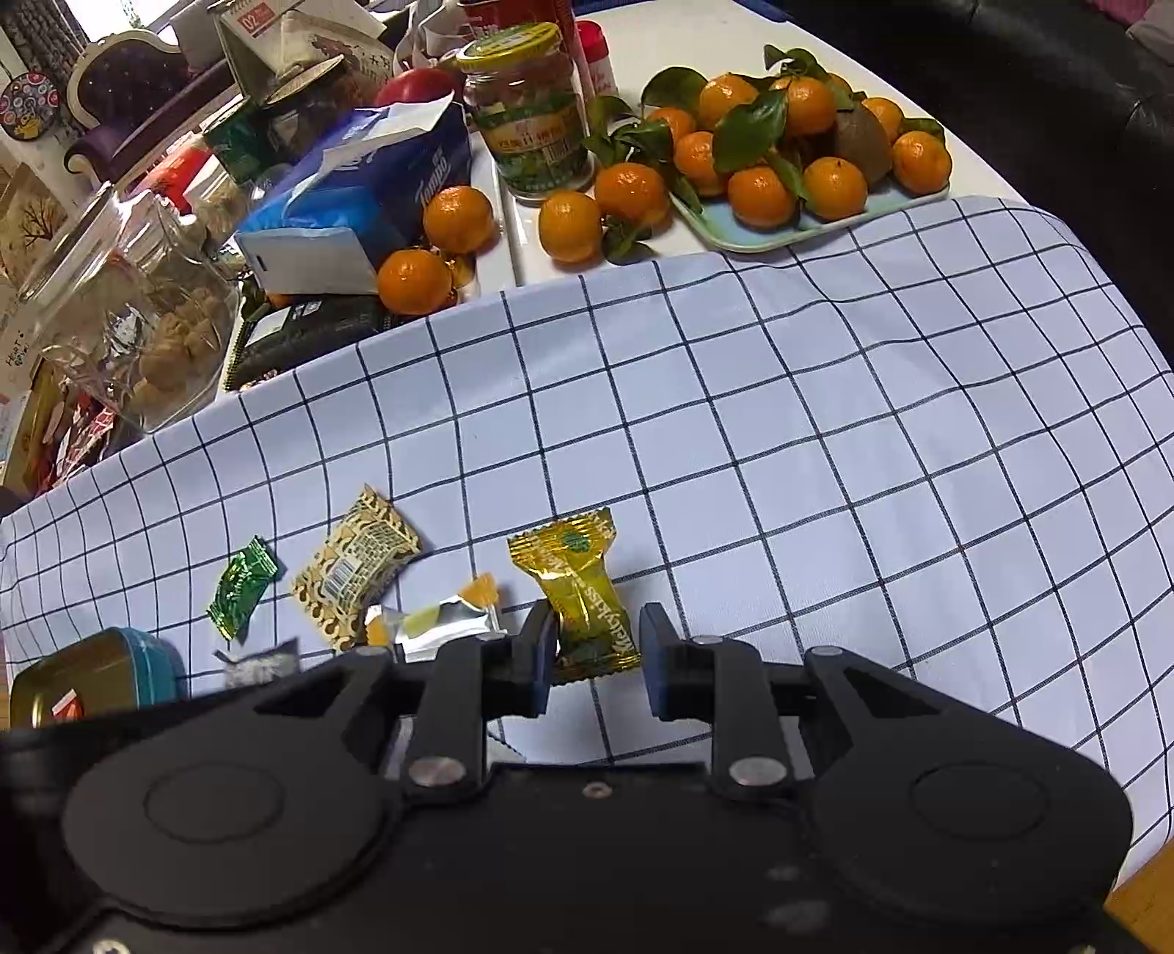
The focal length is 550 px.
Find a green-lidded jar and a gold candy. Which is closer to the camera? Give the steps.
Green-lidded jar: pixel (532, 110), depth ≈ 26.8 cm
Gold candy: pixel (583, 594), depth ≈ 14.6 cm
Comparison: 14.6 < 26.8
Answer: gold candy
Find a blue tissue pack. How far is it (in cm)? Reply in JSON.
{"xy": [359, 198], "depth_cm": 25.8}
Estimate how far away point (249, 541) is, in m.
0.266
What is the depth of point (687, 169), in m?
0.280
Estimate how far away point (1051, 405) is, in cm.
20.8
